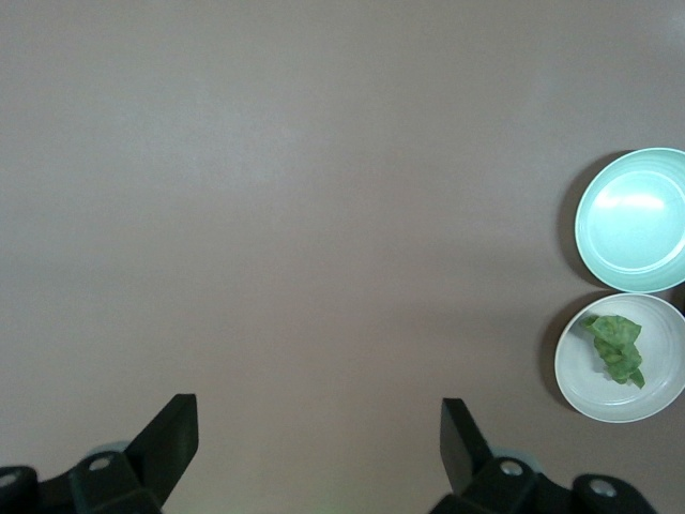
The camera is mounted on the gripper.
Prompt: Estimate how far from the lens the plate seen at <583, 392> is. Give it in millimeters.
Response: 617 millimeters

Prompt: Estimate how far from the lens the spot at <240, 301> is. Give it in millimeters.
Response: 618 millimeters

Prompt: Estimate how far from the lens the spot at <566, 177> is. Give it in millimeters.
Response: 575 millimeters

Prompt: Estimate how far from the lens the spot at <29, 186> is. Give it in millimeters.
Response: 599 millimeters

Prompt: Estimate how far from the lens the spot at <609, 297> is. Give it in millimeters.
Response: 577 millimeters

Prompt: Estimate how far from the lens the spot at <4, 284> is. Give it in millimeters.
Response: 624 millimeters

